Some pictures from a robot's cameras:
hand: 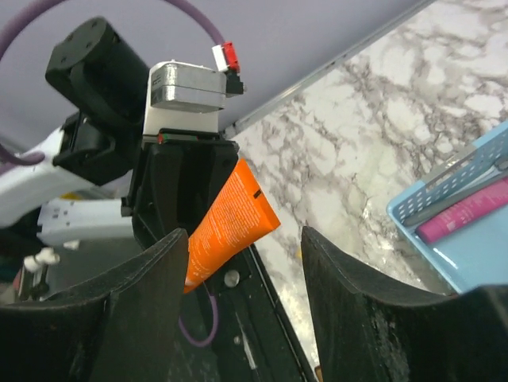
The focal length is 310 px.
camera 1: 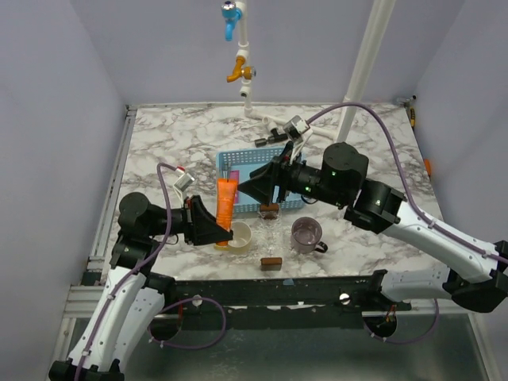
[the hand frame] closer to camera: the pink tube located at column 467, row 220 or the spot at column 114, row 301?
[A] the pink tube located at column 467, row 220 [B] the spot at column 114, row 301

[B] the spot at column 114, row 301

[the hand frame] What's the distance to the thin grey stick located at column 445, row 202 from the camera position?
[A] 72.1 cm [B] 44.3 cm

[B] 44.3 cm

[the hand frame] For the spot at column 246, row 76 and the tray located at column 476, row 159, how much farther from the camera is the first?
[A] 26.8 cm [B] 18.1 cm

[A] 26.8 cm

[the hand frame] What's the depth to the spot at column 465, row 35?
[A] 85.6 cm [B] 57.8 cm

[B] 57.8 cm

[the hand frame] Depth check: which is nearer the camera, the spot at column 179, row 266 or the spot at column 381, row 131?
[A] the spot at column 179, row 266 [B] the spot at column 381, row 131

[A] the spot at column 179, row 266

